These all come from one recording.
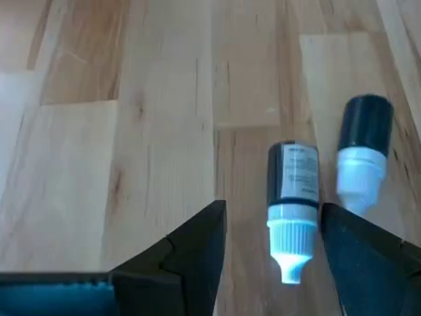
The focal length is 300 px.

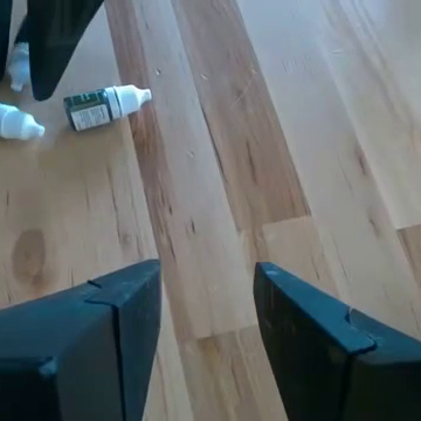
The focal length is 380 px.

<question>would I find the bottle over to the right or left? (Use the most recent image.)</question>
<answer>left</answer>
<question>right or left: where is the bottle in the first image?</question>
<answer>right</answer>
